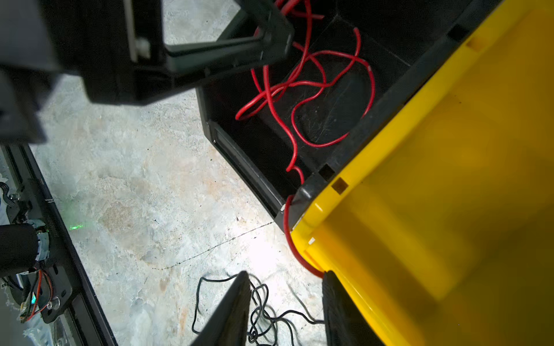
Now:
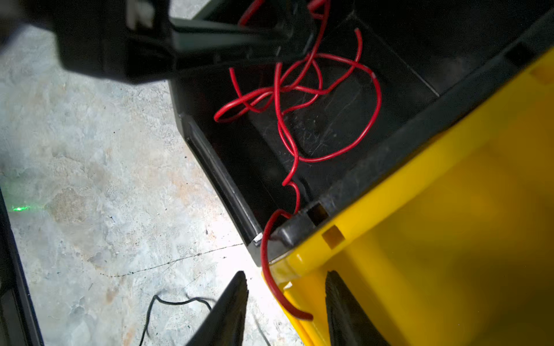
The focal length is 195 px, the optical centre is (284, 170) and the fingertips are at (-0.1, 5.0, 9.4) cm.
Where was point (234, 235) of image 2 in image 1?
[260, 217]
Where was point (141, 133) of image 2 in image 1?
[171, 146]
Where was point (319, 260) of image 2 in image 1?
[332, 205]
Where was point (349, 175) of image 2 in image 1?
[346, 140]
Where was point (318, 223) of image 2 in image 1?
[328, 178]
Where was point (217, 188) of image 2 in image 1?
[244, 177]
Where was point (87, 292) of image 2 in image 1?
[144, 285]
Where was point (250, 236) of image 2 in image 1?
[275, 210]
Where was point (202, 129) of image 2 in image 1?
[226, 130]
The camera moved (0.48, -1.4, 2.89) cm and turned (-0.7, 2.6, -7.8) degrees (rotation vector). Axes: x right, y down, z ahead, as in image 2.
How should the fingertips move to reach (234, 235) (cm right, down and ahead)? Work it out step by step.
Same point in image 1: (260, 217)
Lens distortion: small
Without the rotation = (260, 217) rotated by (0.7, -2.6, 7.8) degrees = (245, 211)
Disparity in y = 211 - 235 = -24 px
Pixels from centre = 211 - 170 = 41 px
Depth = (focal length · move down - pixels from centre · move ahead) / disparity = (195 · (-1.4) - 41 · 2.89) / (-24) = (-273 - 118.49) / (-24) = -391.49 / (-24) = 16.3 cm
Right of the camera ≈ -4.2 cm
Down from the camera ≈ 5.1 cm
From the fingertips = (right, down, depth) - fingertips = (-4.2, 5.1, 16.3) - (-0.1, 5.0, 9.4) = (-4.1, 0.1, 6.9) cm
Between the fingers? no
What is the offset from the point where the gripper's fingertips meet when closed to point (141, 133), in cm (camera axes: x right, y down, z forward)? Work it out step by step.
Same point in image 1: (171, 146)
Lens distortion: small
Without the rotation = (171, 146) rotated by (0.7, -2.6, 7.8) degrees = (163, 127)
Disparity in x = 163 - 141 = 22 px
Pixels from centre = 163 - 284 = -121 px
Depth = (focal length · move right - pixels from centre · move ahead) / disparity = (195 · 0.48 - (-121) · 2.89) / 22 = (93.6 - (-349.69)) / 22 = 443.29 / 22 = 20.1 cm
Right of the camera ≈ -14.8 cm
Down from the camera ≈ -3.6 cm
From the fingertips = (right, down, depth) - fingertips = (-14.8, -3.6, 20.1) - (-0.1, 5.0, 9.4) = (-14.7, -8.6, 10.7) cm
Between the fingers? no
